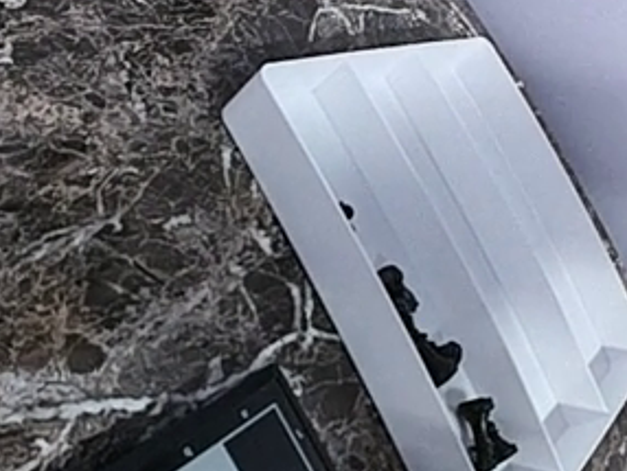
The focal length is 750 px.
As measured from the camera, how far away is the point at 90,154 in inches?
12.25

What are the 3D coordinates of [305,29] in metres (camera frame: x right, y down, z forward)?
(-0.002, -0.128, 0.460)

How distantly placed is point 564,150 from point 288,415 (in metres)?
0.515

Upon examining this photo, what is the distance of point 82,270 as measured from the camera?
284mm

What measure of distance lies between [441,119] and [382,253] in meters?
0.142

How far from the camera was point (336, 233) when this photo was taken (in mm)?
347

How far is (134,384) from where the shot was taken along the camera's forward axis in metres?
0.279

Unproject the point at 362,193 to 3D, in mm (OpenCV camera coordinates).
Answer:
(27, -23, 417)

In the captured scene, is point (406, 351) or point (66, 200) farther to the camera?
point (406, 351)

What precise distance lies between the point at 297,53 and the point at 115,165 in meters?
0.167

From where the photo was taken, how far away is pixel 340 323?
360 mm

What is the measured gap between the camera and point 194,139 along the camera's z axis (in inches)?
13.97

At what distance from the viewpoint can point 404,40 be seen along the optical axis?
538 millimetres

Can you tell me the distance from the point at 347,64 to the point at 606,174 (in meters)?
0.392

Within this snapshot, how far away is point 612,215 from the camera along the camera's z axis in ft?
2.321

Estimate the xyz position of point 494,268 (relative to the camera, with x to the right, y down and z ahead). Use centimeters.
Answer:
(11.7, 2.0, 47.8)

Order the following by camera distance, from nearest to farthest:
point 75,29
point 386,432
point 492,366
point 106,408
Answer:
point 106,408 → point 75,29 → point 386,432 → point 492,366

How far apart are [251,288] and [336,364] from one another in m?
0.056

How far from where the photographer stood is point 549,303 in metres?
0.460

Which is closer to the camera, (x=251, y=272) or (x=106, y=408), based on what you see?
(x=106, y=408)

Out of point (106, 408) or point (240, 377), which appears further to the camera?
point (240, 377)

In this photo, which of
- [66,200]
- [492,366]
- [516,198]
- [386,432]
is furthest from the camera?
[516,198]

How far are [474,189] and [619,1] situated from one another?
0.311 m
